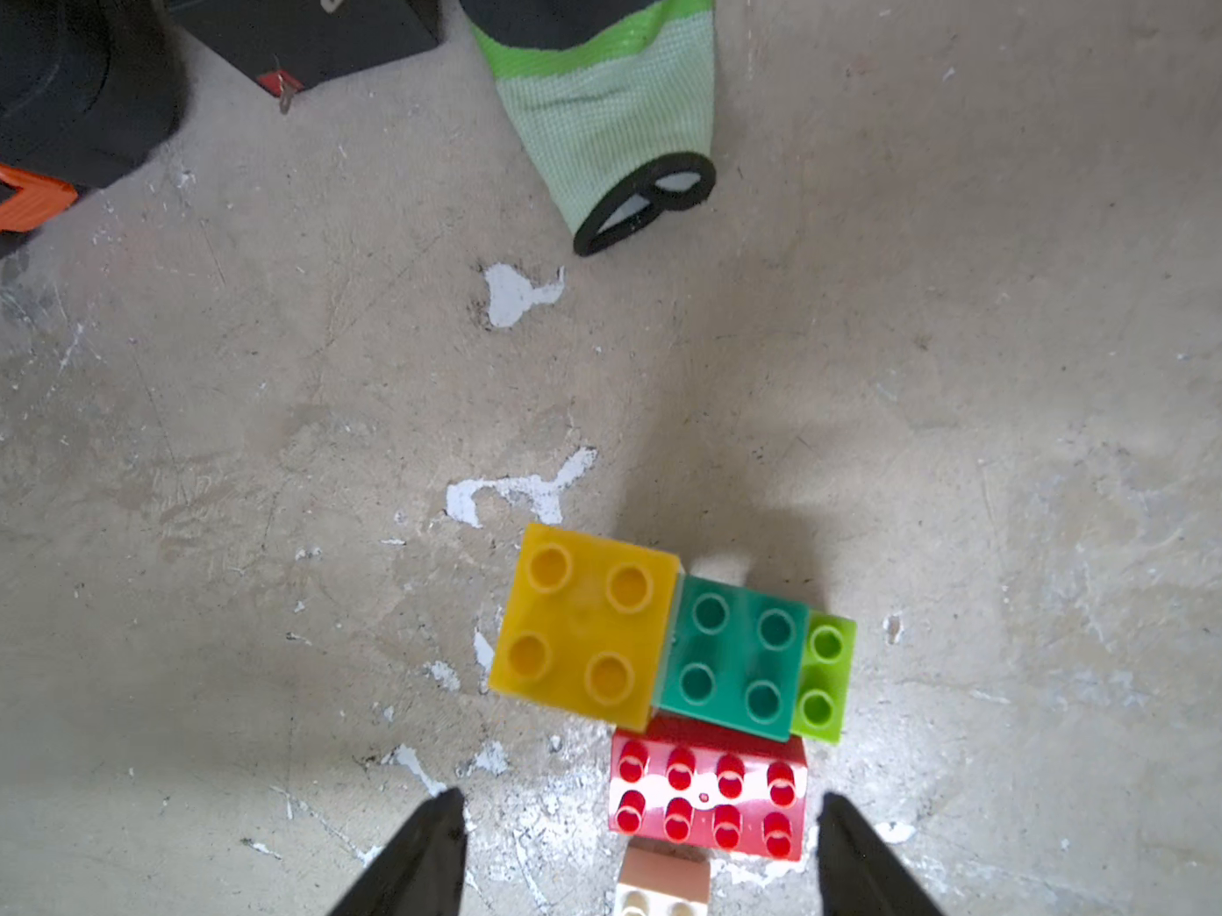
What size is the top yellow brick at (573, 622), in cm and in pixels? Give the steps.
Real span: about 3.2 cm
Edge pixels: (506, 607), (664, 644)
Span in the image = sqrt((664 - 506)^2 + (644 - 607)^2) = 162 px
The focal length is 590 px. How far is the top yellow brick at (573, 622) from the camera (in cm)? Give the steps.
Distance from the camera = focal length * real span / span in the image = 590 * 3.2 / 162 = 11.7 cm
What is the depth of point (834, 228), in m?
0.192
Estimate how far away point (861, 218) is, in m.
0.190
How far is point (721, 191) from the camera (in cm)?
19.7
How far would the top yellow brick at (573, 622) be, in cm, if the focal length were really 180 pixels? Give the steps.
Distance from the camera = focal length * real span / span in the image = 180 * 3.2 / 162 = 3.6 cm
